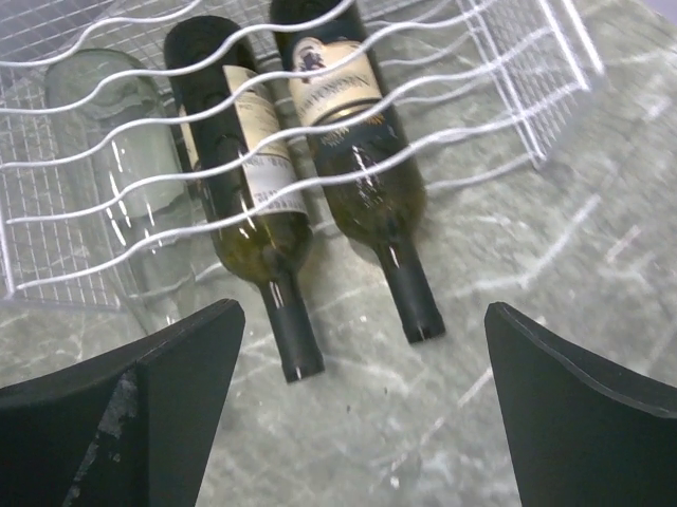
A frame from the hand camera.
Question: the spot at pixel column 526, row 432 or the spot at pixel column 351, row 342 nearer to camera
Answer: spot at pixel column 526, row 432

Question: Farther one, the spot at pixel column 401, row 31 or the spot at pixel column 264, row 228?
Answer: spot at pixel column 401, row 31

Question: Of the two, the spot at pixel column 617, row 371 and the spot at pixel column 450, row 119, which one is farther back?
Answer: spot at pixel column 450, row 119

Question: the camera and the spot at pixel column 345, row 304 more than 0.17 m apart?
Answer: Yep

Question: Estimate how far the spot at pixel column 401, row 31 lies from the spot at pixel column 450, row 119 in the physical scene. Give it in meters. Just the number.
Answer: 0.101

